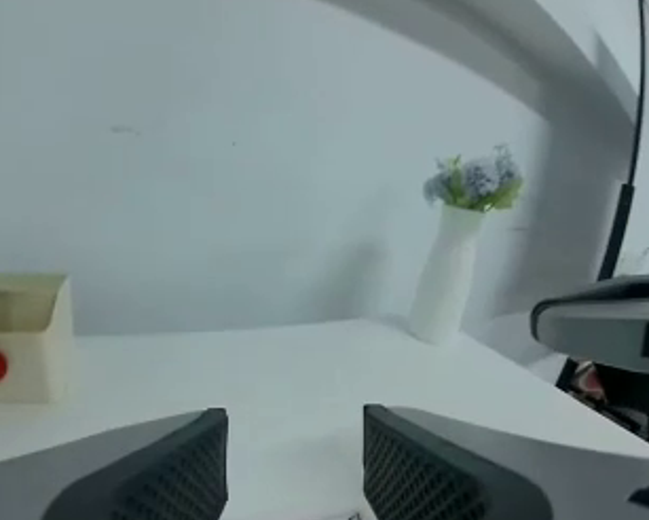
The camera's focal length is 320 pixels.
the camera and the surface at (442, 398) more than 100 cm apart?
no
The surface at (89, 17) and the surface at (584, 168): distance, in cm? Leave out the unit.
173.9
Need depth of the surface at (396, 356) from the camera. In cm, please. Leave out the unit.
50.8
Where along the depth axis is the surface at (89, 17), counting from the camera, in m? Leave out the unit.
0.336
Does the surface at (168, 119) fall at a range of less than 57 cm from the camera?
yes
